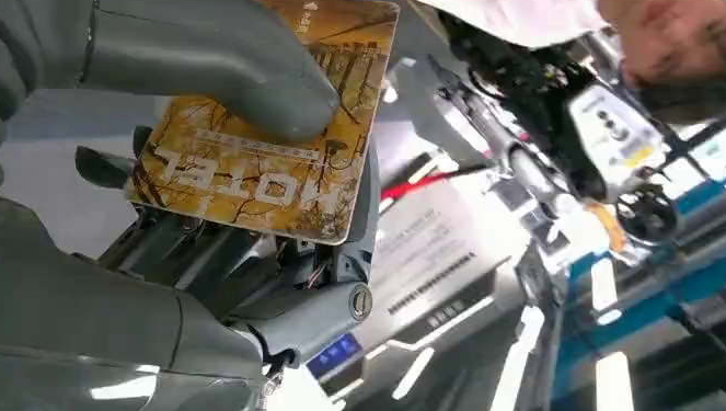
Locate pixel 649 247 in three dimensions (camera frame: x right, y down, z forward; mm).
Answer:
(1032, 150, 1779)

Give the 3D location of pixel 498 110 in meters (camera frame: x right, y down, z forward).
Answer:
(0.508, -0.360, 1.819)

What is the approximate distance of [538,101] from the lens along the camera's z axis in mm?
1794

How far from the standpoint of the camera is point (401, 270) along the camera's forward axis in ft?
20.450

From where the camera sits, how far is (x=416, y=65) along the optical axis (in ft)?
10.903

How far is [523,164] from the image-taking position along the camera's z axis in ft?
5.699

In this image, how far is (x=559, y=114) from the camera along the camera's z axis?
1.752 metres

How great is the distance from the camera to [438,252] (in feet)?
19.965

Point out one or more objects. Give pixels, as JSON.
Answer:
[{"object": "card", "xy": [248, 167]}]

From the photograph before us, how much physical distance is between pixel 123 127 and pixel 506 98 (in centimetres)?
153.7

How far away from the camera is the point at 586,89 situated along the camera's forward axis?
171.2 centimetres

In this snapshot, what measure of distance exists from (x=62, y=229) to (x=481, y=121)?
1960 mm

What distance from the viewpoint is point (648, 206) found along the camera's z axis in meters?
1.771
